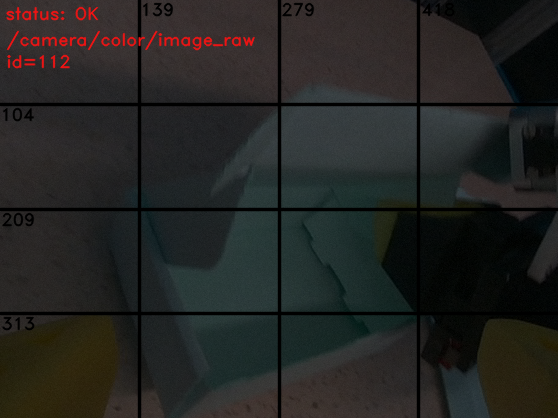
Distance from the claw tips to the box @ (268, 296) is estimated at 20 centimeters.
